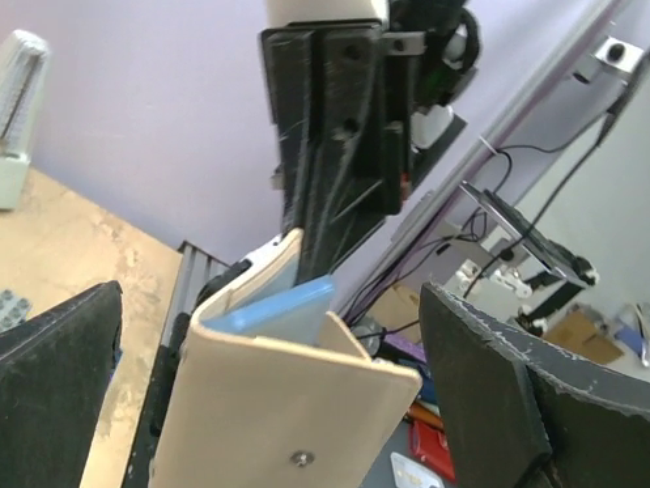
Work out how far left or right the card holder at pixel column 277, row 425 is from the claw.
0.2 centimeters right

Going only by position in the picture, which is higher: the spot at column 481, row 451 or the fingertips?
the fingertips

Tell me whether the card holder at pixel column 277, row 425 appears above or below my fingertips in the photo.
below

